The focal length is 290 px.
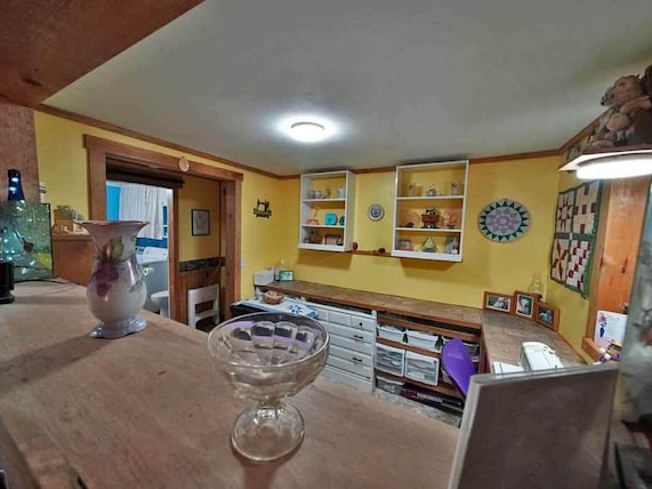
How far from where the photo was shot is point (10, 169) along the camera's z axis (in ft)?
3.80

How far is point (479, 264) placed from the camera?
2.62m

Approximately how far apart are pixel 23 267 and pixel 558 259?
308 cm

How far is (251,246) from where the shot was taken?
10.6 feet

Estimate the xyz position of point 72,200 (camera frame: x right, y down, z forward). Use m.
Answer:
(-1.54, -0.27, 1.68)

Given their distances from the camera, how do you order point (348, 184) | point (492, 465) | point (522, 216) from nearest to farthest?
1. point (492, 465)
2. point (522, 216)
3. point (348, 184)

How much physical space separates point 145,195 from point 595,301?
545 cm

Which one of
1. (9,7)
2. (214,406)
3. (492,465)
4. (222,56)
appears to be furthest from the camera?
(222,56)

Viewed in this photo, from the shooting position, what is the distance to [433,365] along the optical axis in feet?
8.06

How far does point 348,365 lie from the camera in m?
2.76

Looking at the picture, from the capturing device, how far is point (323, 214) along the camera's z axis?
3.34 metres

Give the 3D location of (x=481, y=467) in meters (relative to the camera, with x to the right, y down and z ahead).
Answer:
(0.13, 0.18, 0.24)

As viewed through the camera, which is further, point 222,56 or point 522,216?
point 522,216

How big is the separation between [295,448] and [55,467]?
0.28 metres

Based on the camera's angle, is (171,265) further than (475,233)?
Yes

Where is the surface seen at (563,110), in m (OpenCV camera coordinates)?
(1.19, -0.68, 1.50)

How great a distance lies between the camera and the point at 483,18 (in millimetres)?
869

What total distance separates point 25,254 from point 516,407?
67.2 inches

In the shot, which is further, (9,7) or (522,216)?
(522,216)

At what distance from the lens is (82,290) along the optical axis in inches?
41.2

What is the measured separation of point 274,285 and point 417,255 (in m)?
1.59

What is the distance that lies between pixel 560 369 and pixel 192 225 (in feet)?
12.0

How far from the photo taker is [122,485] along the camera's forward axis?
1.05 ft
